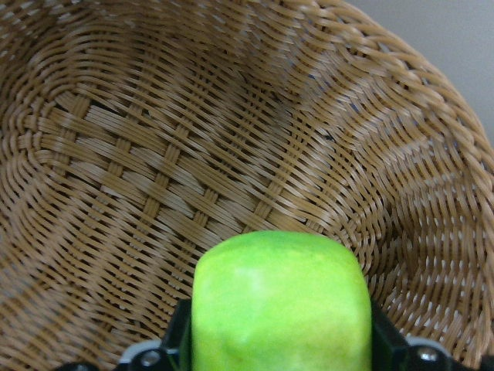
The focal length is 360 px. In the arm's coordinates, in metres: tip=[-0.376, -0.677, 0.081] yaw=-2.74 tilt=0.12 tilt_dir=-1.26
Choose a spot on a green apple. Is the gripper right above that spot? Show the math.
Green apple: at (282, 301)
Spot straight below the gripper: (275, 317)
Gap right in the image ≈ -0.001 m
Gap up in the image ≈ 0.020 m
Image right, in the arm's axes = (cos(yaw), sin(yaw)) = (cos(-2.74), sin(-2.74)) = (-0.920, -0.391)
Image up, in the arm's axes = (-sin(yaw), cos(yaw)) = (0.391, -0.920)
Move = gap right × image right + gap up × image up = -0.001 × (-0.920, -0.391) + 0.020 × (0.391, -0.920) = (0.009, -0.018) m
Target = tip + move = (-0.376, -0.677) + (0.009, -0.018) = (-0.367, -0.695) m
Length of the move = √(0.009² + (-0.018)²) = 0.02012 m
Lined up (within 0.02 m)? 0.02012 ≥ 0.02, so no
